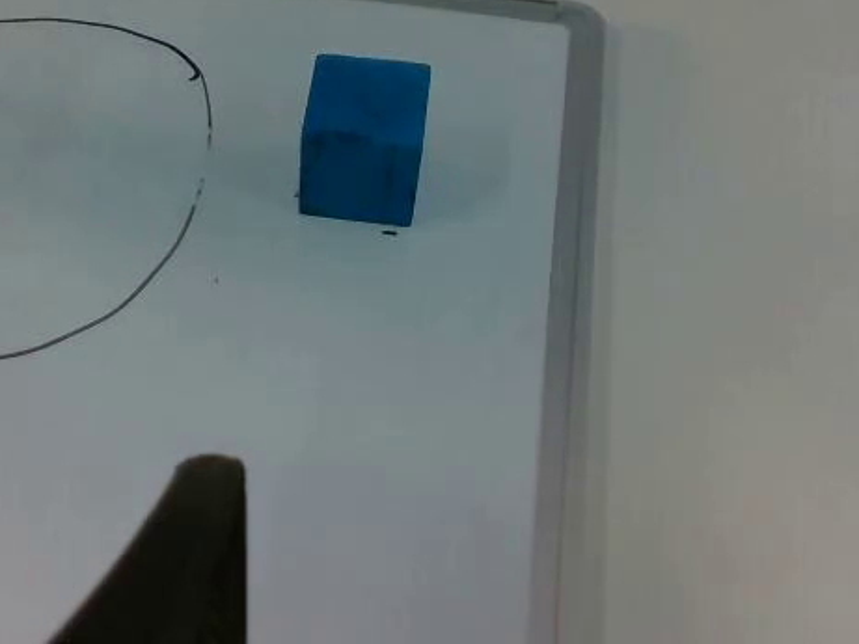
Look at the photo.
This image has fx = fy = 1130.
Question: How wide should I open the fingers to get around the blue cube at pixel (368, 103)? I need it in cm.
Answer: 5cm

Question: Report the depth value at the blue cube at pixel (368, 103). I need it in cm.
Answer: 46cm

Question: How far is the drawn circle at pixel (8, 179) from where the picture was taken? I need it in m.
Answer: 0.50m

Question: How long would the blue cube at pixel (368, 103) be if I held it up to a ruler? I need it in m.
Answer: 0.07m

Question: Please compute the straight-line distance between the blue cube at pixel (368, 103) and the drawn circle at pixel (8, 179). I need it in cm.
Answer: 17cm

